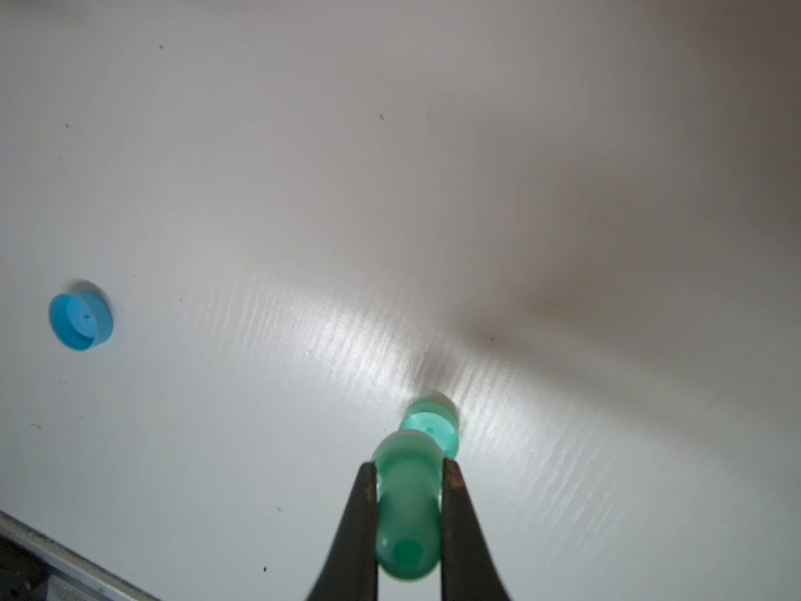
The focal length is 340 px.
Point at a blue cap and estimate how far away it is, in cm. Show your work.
Location: (82, 322)
Opposite edges: (51, 325), (111, 316)
Size in the image = √((111 − 51)² + (325 − 316)²) = 61 px
True size ≈ 2.7 cm
Distance from the camera = focal length × true size ÷ size in the image = 340 × 2.7 ÷ 61 = 15.0 cm
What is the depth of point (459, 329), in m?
0.134
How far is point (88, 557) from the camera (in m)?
0.192
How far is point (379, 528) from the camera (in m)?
0.071
